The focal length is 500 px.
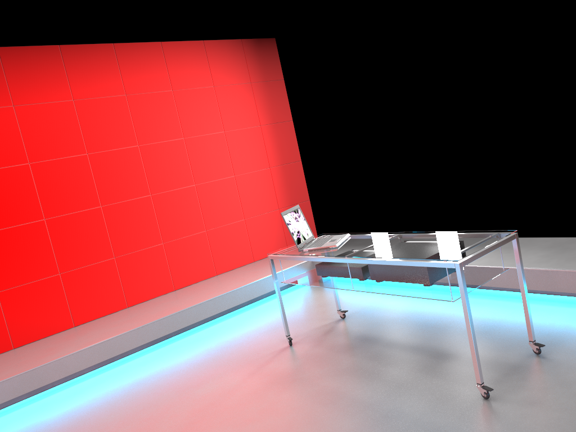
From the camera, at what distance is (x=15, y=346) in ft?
13.8

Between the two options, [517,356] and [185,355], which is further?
[185,355]

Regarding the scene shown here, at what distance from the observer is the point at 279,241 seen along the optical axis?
19.4 feet

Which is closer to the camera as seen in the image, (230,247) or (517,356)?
(517,356)

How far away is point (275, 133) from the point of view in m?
5.94

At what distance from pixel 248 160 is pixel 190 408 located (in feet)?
10.7

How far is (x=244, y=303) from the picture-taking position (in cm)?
488

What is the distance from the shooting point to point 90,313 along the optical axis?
4575 mm

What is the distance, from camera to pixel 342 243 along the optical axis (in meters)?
3.32

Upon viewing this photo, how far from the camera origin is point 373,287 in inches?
114

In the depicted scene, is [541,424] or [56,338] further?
[56,338]

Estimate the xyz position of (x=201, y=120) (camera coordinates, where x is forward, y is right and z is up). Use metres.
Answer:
(5.34, -0.93, 1.03)

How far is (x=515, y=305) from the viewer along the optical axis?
11.3ft

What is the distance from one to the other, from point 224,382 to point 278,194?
3033 millimetres

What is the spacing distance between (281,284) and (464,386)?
8.42ft

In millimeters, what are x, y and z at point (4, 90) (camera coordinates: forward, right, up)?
(4223, -2403, 1060)

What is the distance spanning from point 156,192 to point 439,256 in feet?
10.9

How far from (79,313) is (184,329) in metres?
0.97

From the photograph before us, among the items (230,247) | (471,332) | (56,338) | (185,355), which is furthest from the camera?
(230,247)

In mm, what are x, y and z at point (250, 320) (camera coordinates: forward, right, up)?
(4380, -328, -921)

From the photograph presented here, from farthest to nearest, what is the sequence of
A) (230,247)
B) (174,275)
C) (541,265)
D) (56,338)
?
(230,247)
(174,275)
(56,338)
(541,265)

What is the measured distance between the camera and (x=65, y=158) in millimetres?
4499

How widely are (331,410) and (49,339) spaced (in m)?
2.81
